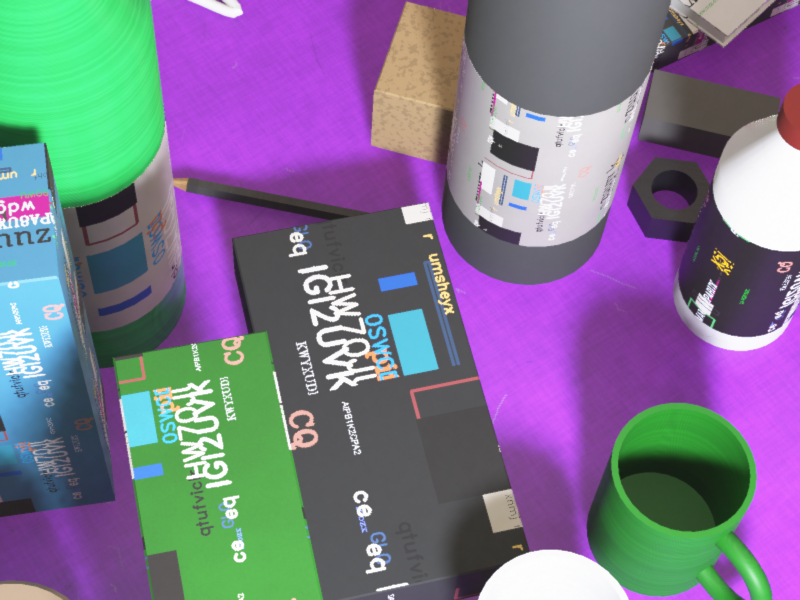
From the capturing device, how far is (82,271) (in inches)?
31.34

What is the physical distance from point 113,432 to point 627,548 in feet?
0.849

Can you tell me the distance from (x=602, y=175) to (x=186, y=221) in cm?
22.8

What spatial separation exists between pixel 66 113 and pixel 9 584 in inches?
7.30

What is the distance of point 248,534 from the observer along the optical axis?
0.616 m

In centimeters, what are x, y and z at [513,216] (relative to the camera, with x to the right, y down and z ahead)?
(5.6, -4.1, 86.1)

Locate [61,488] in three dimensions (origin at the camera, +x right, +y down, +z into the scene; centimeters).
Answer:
(-16.0, 8.9, 82.5)

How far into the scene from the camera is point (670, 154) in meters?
0.962

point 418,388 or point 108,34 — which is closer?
point 108,34

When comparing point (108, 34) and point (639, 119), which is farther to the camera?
point (639, 119)

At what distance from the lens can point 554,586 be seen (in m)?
0.787

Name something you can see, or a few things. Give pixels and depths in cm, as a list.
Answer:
- block [699, 113]: 94.8 cm
- mug [679, 492]: 86.2 cm

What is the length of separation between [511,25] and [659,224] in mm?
216

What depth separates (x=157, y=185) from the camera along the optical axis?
780mm

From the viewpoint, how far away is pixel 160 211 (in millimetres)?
799

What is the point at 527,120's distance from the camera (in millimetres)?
789

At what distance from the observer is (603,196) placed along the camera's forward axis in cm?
86.5

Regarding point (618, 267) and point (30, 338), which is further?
point (618, 267)
